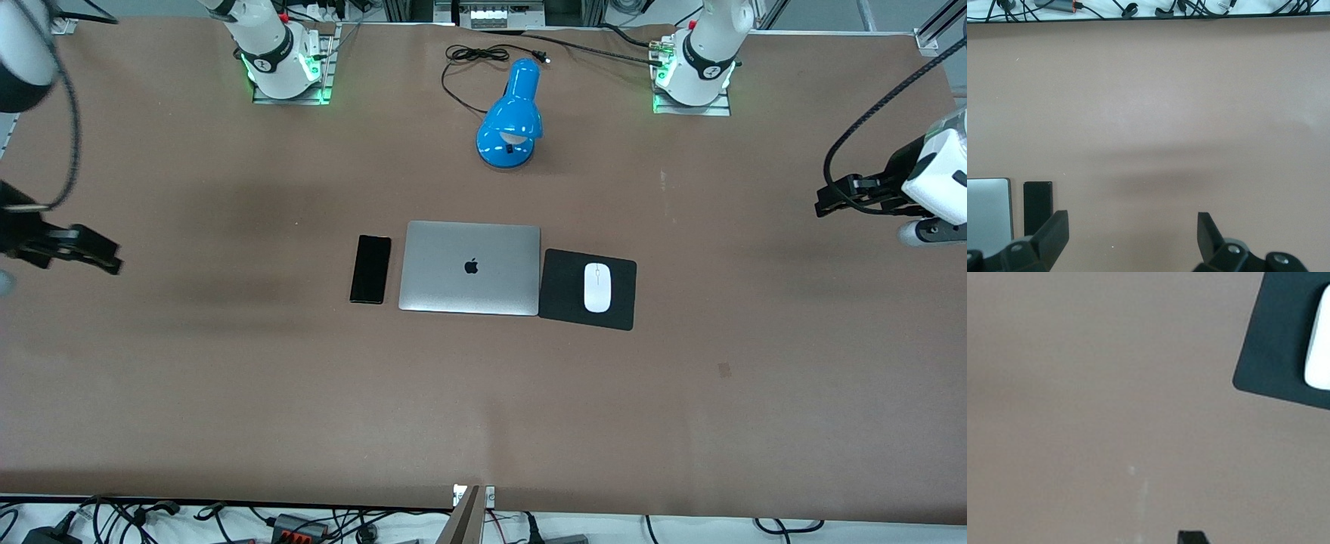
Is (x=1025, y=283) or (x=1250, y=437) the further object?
(x=1250, y=437)

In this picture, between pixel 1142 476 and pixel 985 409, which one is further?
pixel 1142 476

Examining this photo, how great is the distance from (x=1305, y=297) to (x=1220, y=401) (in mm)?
136

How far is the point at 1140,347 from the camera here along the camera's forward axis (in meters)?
0.559

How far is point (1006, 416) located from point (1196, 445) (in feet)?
0.683

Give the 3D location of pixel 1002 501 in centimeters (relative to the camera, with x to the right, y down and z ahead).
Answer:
(-16.5, 10.6, 59.9)

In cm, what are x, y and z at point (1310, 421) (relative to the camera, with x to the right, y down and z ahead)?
(16.9, 1.2, 61.4)

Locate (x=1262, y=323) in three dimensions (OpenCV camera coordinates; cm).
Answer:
(11.5, -8.8, 56.9)

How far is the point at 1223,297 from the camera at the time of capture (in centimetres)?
55.4

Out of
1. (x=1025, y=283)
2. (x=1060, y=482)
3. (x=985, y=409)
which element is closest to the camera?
(x=1025, y=283)

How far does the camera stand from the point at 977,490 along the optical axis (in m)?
0.591

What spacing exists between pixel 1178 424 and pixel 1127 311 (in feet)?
0.445

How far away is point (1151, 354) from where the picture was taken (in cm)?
56.3

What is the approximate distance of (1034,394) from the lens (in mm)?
561

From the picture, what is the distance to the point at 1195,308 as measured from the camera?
0.554m

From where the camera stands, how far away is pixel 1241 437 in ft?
1.998

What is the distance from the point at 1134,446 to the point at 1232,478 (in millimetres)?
115

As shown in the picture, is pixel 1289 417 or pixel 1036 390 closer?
pixel 1036 390

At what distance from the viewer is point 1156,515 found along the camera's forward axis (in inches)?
24.75

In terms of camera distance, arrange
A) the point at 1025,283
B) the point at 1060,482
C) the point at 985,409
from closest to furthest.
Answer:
1. the point at 1025,283
2. the point at 985,409
3. the point at 1060,482

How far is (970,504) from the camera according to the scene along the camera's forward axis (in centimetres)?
59.6

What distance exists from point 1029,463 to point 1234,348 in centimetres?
25.1

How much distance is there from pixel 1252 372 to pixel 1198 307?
9.1cm
